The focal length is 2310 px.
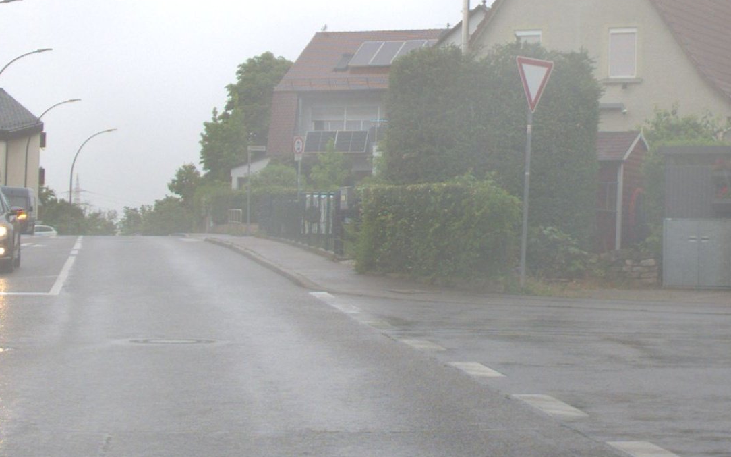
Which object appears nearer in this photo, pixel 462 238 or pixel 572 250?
pixel 462 238

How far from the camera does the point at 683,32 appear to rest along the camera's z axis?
60.8 metres

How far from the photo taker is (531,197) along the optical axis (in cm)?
3181

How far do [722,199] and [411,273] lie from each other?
5.98 m

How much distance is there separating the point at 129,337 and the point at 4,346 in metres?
1.62

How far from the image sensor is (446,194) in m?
32.9

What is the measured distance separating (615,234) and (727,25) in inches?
1055

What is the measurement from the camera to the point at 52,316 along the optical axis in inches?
994

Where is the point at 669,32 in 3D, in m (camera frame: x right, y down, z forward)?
(8.01, -5.13, 60.82)

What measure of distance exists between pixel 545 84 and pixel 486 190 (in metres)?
1.81

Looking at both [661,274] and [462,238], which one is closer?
[462,238]

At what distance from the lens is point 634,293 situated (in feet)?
106

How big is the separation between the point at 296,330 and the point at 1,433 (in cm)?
999

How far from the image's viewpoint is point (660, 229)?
133 feet

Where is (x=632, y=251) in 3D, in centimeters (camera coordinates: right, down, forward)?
(434, 37, 3753)

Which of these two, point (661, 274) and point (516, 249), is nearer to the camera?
point (516, 249)

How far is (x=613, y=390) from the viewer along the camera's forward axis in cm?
1726

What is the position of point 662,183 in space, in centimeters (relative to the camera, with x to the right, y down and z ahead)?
(533, -80, 4139)

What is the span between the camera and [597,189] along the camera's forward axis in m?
37.4

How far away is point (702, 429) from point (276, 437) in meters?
2.70

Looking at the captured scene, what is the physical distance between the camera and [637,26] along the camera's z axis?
201 feet
